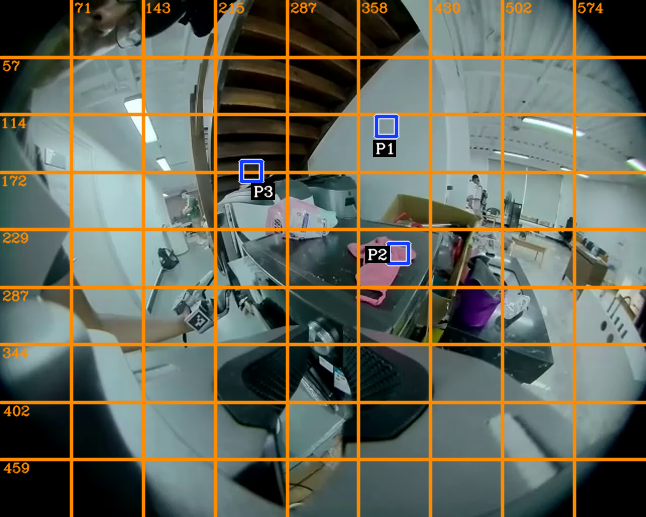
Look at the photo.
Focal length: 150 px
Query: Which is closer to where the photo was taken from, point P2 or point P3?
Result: point P2
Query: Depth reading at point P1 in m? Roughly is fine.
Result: 1.1 m
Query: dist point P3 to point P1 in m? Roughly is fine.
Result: 1.5 m
